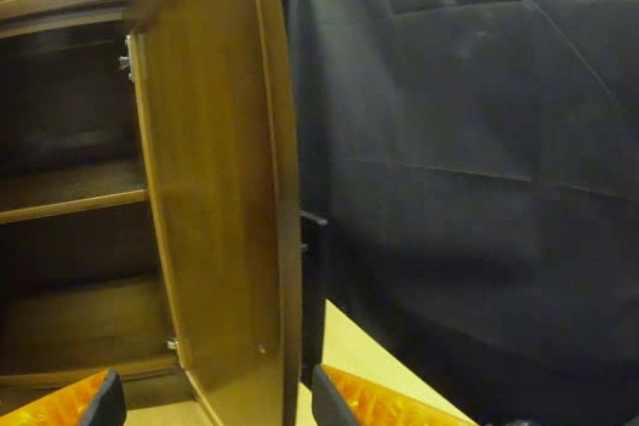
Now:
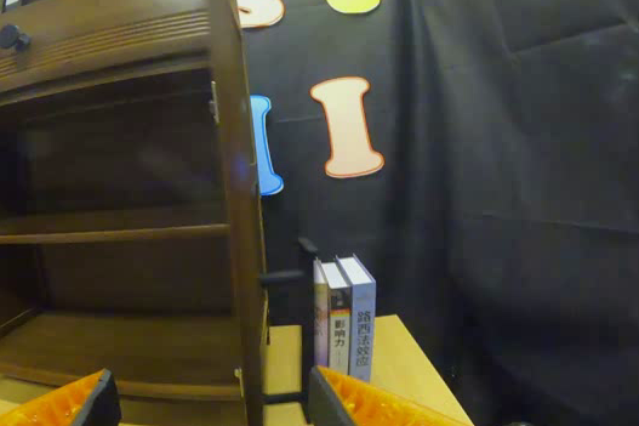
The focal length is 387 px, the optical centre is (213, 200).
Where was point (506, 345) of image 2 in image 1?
[398, 282]
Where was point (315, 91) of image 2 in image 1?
hidden
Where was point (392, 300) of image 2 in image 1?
hidden
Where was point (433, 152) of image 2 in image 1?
[305, 104]
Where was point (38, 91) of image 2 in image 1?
out of view
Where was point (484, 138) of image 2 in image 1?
[361, 92]
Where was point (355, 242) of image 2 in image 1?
hidden
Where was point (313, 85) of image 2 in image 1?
hidden
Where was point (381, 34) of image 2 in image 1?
out of view
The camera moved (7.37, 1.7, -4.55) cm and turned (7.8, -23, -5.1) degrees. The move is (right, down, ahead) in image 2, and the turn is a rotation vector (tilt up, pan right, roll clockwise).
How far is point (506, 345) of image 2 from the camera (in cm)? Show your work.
Same point in image 1: (398, 282)
Lens distortion: too large to triangulate
Depth ~ 64.4 cm
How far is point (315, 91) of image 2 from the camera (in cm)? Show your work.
Same point in image 1: hidden, so can't triangulate
Depth ~ 102.4 cm
